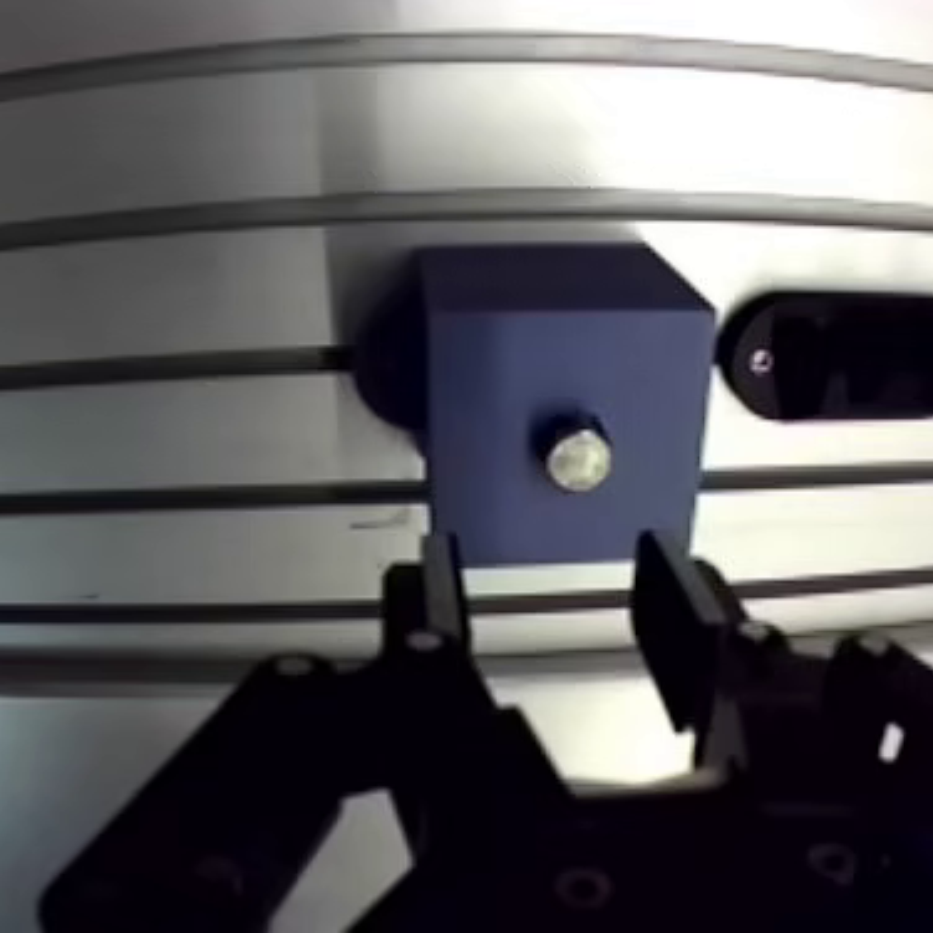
<question>Could a parallel gripper set to 0.04m close around the dark blue block? Return a boolean.</question>
<answer>false</answer>
<question>What's the depth of the dark blue block in this frame?</question>
<answer>around 0.233m</answer>
